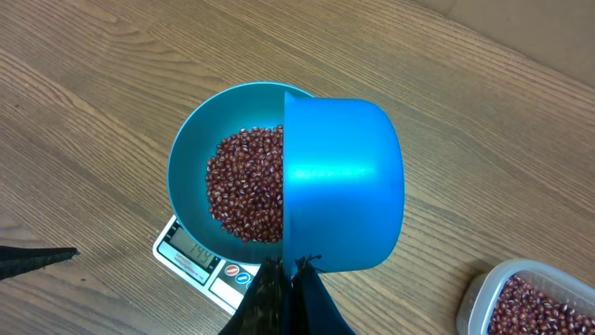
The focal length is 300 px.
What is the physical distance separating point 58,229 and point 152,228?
112mm

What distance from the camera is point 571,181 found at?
367 mm

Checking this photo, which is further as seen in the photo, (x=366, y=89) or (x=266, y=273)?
(x=366, y=89)

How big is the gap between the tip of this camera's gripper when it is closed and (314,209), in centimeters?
2.5

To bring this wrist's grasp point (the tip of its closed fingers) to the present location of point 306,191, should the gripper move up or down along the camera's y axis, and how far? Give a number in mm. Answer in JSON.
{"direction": "up", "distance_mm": 28}

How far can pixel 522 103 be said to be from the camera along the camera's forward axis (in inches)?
15.53

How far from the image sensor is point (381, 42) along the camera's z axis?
0.42 m

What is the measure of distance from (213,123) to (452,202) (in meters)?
0.29

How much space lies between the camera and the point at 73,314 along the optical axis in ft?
1.08

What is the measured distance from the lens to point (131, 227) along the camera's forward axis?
0.35m

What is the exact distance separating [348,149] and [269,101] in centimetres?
23.1

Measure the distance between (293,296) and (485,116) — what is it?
0.41 m

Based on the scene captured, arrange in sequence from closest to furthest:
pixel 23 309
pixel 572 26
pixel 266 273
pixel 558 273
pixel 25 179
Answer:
pixel 266 273, pixel 558 273, pixel 23 309, pixel 25 179, pixel 572 26

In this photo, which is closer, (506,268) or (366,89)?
(506,268)

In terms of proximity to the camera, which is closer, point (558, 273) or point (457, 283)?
point (558, 273)

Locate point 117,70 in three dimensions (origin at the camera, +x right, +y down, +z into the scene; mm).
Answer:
(-239, -129, 404)

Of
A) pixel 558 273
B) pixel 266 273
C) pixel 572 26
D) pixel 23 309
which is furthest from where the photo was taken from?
pixel 572 26

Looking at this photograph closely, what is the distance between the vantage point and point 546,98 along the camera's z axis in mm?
397

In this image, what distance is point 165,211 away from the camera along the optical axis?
35.7 centimetres

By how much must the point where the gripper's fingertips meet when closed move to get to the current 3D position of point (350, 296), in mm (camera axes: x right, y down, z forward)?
(61, 110, 239)

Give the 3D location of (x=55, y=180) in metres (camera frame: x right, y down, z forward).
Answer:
(-0.293, 0.017, 0.366)

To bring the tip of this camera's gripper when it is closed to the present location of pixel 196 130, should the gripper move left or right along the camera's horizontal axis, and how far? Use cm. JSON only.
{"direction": "left", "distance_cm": 9.5}

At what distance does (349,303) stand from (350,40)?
0.34 m

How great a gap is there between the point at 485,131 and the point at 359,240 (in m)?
0.38

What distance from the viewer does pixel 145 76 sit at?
1.320 feet

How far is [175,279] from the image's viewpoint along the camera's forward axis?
33.8 centimetres

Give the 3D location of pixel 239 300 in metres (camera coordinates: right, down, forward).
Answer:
(-0.059, 0.142, 0.319)
